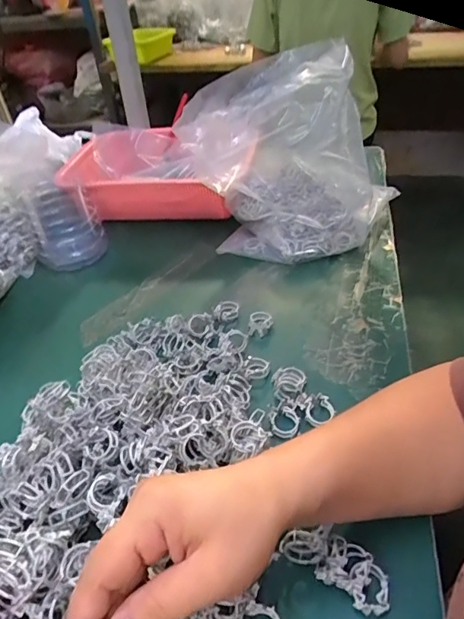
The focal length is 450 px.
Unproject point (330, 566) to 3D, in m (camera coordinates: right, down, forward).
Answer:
(0.063, 0.165, 0.288)

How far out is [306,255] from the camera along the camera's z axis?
57.4 centimetres

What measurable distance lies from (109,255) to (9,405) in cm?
26.2

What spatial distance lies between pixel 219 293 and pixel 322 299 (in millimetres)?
125

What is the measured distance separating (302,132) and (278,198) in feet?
0.270

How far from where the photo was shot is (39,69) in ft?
5.835

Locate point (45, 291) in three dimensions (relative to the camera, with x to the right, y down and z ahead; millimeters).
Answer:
(-243, -23, 585)

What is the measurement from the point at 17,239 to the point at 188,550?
21.42 inches

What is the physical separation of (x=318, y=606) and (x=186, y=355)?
0.241 m

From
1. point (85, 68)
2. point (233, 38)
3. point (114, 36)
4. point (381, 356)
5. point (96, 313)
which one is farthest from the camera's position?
point (85, 68)

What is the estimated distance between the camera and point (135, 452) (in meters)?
0.329

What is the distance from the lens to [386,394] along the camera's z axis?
13.02 inches

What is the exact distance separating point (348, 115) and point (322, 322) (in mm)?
257

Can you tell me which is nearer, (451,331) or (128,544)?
(128,544)

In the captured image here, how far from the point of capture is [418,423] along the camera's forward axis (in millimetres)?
301

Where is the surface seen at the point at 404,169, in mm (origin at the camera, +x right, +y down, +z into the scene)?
(799, -647, 2083)

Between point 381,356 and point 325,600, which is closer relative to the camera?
point 325,600

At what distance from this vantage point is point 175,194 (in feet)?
2.087

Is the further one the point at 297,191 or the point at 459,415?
the point at 297,191

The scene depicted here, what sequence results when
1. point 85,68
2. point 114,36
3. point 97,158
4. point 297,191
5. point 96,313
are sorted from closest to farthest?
point 96,313, point 297,191, point 114,36, point 97,158, point 85,68

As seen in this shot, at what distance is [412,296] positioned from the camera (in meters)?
1.590

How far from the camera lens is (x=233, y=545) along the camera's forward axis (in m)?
0.207

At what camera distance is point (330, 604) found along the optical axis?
294 mm
